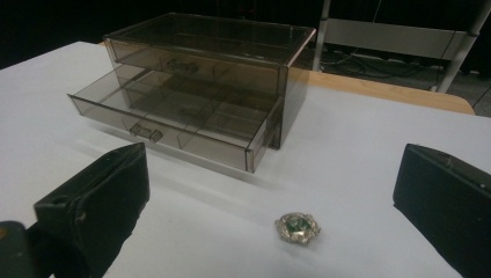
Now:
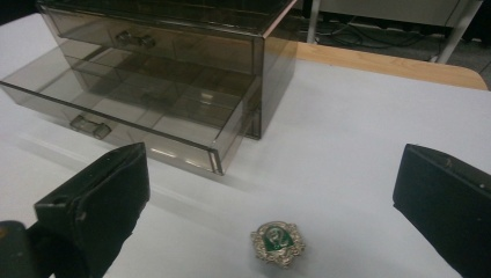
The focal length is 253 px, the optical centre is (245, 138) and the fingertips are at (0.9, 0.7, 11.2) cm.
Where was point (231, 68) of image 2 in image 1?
[258, 90]
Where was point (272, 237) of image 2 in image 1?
[293, 223]
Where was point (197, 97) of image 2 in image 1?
[229, 113]
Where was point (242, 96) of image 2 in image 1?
[268, 112]
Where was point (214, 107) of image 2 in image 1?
[242, 121]
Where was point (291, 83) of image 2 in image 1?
[303, 105]
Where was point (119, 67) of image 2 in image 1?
[162, 87]
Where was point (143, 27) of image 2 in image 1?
[188, 56]
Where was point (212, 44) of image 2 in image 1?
[240, 71]
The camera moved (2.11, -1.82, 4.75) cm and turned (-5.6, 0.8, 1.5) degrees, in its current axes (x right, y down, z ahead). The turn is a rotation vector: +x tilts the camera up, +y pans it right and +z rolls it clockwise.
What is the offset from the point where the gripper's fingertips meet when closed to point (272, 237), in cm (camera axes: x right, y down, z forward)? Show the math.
Match in image 1: (293, 223)
Lens distortion: small
Corrected for the turn = (293, 223) rotated by (5.6, -0.8, -1.5) degrees = (290, 195)
Shift in y = 195 - 237 = -42 px
Pixels from centre = 195 - 138 = 57 px
Depth = (focal length * move down - pixels from centre * move ahead) / shift = (253 * (-1.82) - 57 * 4.75) / (-42) = (-460.46 - 270.75) / (-42) = -731.21 / (-42) = 17.4 cm
Right of the camera = (x - centre x) * depth / focal length = (272 - 245) * 17.4 / 253 = 1.9 cm
Down from the camera = (y - centre y) * depth / focal length = (237 - 138) * 17.4 / 253 = 6.8 cm
From the fingertips = (right, down, depth) - fingertips = (1.9, 6.8, 17.4) - (0.9, 0.7, 11.2) = (1.0, 6.1, 6.2) cm
Would the fingertips close on that exact spot? no
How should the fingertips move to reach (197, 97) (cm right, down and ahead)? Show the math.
Match in image 1: (229, 113)
Lens distortion: small
Corrected for the turn = (229, 113) rotated by (5.6, -0.8, -1.5) degrees = (224, 88)
Shift in x = 224 - 197 = 27 px
Pixels from centre = 224 - 245 = -21 px
Depth = (focal length * move right - pixels from centre * move ahead) / shift = (253 * 2.11 - (-21) * 4.75) / 27 = (533.83 - (-99.75)) / 27 = 633.58 / 27 = 23.5 cm
Right of the camera = (x - centre x) * depth / focal length = (197 - 245) * 23.5 / 253 = -4.5 cm
Down from the camera = (y - centre y) * depth / focal length = (97 - 138) * 23.5 / 253 = -3.8 cm
From the fingertips = (right, down, depth) - fingertips = (-4.5, -3.8, 23.5) - (0.9, 0.7, 11.2) = (-5.4, -4.5, 12.3) cm
Would the fingertips close on that exact spot? no
